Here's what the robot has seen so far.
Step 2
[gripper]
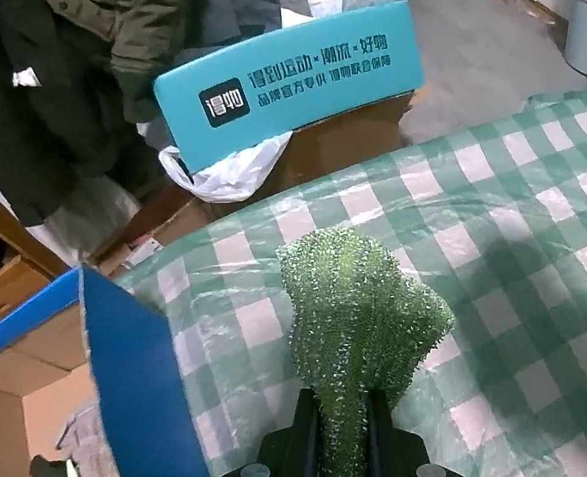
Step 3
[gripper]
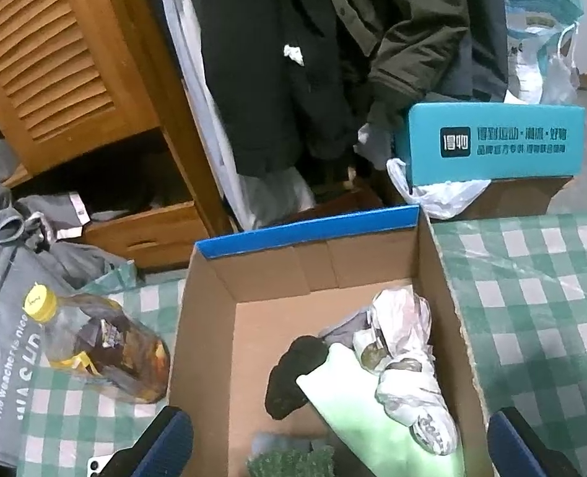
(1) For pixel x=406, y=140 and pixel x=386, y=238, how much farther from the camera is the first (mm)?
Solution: 218
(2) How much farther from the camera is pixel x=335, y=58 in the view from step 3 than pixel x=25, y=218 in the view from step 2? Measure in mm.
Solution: 82
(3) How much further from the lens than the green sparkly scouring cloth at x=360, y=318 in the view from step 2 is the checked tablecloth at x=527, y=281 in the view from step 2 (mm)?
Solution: 163
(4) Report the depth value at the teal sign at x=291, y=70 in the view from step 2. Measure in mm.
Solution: 440
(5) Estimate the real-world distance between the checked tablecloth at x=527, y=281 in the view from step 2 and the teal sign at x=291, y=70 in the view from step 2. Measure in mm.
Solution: 354
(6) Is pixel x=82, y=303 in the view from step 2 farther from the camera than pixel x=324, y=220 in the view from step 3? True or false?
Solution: False
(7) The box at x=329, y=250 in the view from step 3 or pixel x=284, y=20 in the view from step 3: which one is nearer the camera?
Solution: box at x=329, y=250 in the view from step 3
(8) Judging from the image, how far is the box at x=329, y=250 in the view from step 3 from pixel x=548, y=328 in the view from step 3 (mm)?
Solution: 259
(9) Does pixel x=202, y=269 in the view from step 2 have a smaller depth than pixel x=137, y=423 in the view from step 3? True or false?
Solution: True
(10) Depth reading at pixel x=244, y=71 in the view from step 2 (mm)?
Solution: 424
